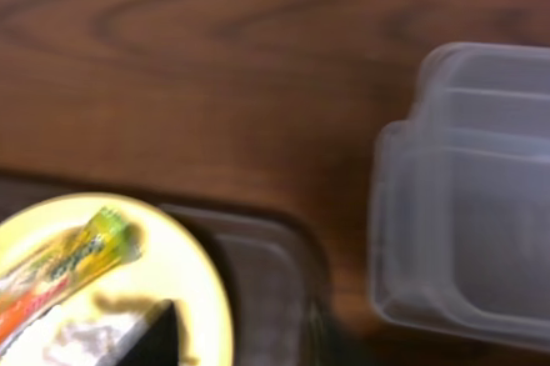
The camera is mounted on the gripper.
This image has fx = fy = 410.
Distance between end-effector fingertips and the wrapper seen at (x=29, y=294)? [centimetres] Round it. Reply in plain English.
From the fingertips, the distance to the wrapper seen at (x=29, y=294) comes to 21 centimetres.
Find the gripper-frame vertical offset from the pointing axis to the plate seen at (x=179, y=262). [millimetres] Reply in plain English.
For the arm to point straight at the plate seen at (x=179, y=262), its up/down shift in gripper coordinates is 82 millimetres down.
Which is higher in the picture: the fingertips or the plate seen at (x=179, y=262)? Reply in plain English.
The plate seen at (x=179, y=262) is higher in the picture.
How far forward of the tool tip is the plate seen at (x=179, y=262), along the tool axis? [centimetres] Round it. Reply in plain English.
In the pointing direction, the distance still to close between the jaws and the plate seen at (x=179, y=262) is 14 centimetres.
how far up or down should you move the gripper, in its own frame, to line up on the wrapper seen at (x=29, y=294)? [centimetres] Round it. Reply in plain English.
In the tool frame, the vertical correction needed to align with the wrapper seen at (x=29, y=294) is 10 centimetres down.
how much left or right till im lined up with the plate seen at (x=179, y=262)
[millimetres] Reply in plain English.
Taken left-right from the claw, the plate seen at (x=179, y=262) is located 38 millimetres left.
